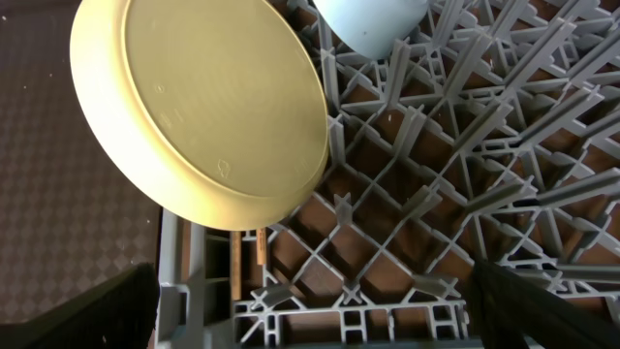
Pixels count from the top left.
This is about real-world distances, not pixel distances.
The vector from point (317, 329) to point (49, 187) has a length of 0.306 m.
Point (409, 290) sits 0.251 m from the camera.
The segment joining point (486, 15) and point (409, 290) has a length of 0.266 m.
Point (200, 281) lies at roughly 0.217 m from the camera.
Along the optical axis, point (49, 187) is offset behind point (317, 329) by 0.070 m.
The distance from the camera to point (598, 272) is 0.230 m.
